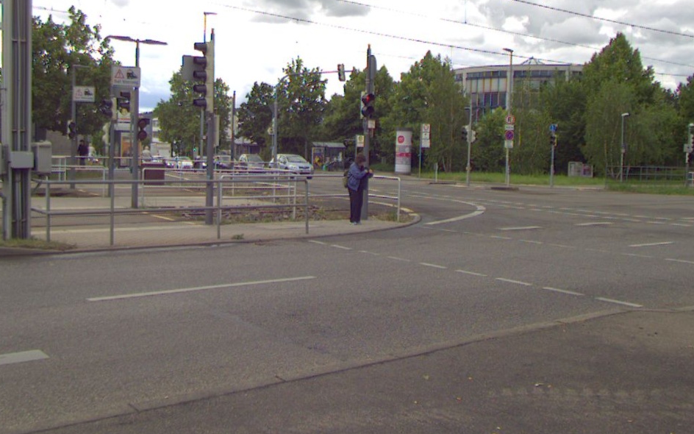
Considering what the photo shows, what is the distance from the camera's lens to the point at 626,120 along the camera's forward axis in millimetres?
59092

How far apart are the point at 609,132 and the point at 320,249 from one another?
173 feet

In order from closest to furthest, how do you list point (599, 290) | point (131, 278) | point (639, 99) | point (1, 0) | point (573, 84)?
point (131, 278) < point (599, 290) < point (1, 0) < point (639, 99) < point (573, 84)

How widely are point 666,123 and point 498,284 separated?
71.6 m

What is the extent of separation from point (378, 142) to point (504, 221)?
6137 centimetres

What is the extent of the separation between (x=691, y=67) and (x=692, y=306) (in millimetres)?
72520

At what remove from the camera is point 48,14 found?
96.5 ft

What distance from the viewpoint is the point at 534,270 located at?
9.82m

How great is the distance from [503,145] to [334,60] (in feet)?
69.8

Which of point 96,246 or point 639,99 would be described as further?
point 639,99

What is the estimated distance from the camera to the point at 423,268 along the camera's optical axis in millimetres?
9721

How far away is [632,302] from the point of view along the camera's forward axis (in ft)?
24.6

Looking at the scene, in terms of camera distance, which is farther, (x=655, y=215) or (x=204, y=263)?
(x=655, y=215)

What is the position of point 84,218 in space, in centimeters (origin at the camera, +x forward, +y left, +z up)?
(1461, 549, -5)

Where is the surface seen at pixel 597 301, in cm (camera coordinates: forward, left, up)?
(808, -256, -82)

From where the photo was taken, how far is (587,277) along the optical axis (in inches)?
378

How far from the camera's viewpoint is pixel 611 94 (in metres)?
58.2

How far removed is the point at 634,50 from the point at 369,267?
6647 cm

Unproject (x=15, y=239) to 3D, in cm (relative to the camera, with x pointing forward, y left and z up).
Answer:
(988, 475, -32)

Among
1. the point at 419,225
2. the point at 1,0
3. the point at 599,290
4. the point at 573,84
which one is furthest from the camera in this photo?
the point at 573,84

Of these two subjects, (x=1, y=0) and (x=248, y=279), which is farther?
(x=1, y=0)

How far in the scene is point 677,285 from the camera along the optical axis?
30.0ft

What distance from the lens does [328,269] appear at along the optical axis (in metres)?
9.34
